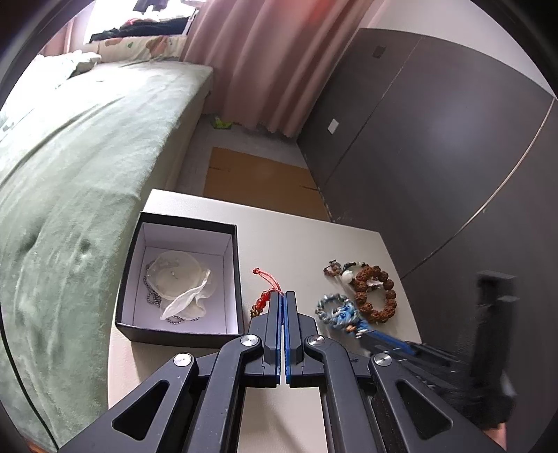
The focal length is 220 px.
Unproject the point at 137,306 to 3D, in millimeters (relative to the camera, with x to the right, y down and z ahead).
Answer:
(-143, 63, 171)

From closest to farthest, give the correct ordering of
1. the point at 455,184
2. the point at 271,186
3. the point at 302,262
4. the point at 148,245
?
the point at 148,245, the point at 302,262, the point at 455,184, the point at 271,186

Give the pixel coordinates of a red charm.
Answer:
[265, 300]

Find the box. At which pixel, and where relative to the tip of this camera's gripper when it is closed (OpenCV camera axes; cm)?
(181,336), offset (-7.4, 3.6, 0.8)

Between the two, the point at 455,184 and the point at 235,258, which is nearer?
the point at 235,258

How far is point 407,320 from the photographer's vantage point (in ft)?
1.00

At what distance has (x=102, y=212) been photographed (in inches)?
8.33

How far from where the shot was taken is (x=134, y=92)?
463 mm

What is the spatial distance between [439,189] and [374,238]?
42.2 cm

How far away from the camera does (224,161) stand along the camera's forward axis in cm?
113.0

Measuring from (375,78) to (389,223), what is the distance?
2.722 feet

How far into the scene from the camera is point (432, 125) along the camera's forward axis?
0.57m

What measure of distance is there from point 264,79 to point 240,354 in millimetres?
1526

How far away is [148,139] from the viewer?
0.34m

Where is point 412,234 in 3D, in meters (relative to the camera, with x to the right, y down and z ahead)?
(0.476, -0.030, 0.673)

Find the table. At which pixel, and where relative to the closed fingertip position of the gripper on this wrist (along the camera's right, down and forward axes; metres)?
(314, 244), offset (0.052, -0.032, 0.200)

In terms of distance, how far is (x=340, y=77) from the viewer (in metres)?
1.13

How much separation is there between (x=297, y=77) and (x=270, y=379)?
5.248 feet

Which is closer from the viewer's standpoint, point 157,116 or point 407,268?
point 157,116

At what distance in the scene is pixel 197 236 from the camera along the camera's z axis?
21.5 cm
